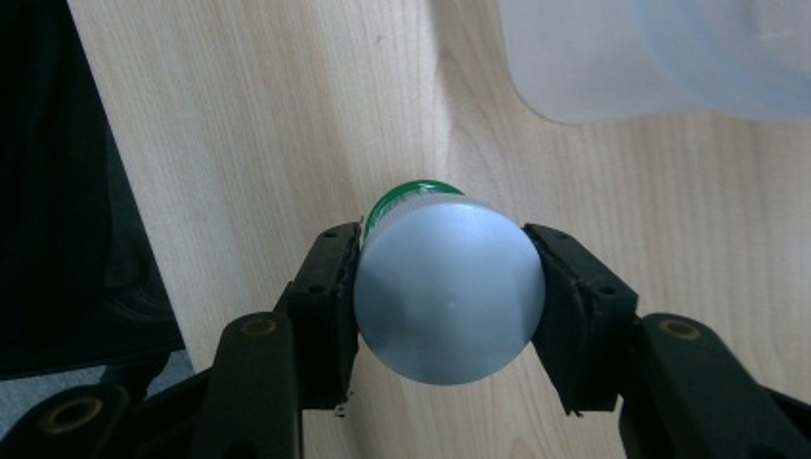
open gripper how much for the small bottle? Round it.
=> Close to 0.04 meters.
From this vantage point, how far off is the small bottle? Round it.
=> The small bottle sits about 0.08 meters away.
